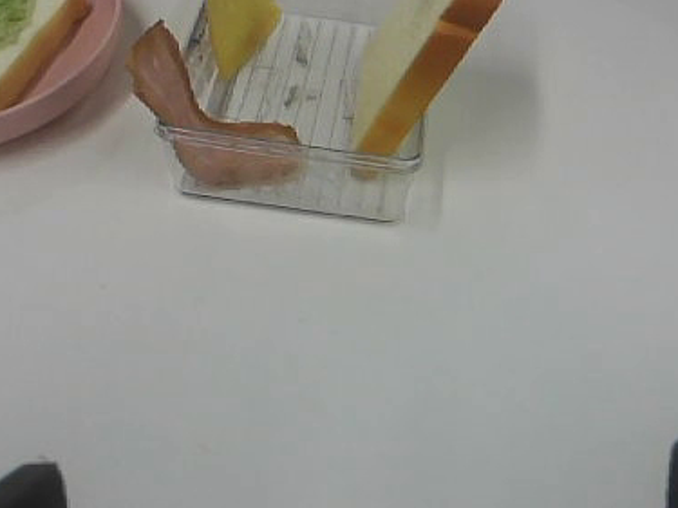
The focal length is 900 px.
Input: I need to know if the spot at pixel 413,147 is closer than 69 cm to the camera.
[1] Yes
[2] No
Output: 1
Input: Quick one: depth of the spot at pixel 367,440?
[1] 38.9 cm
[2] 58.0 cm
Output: 1
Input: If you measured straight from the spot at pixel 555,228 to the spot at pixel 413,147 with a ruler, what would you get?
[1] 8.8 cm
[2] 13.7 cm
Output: 1
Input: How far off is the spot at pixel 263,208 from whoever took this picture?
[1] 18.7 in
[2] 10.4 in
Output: 1
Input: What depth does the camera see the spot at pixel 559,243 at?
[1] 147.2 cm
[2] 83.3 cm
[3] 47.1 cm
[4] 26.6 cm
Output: 3
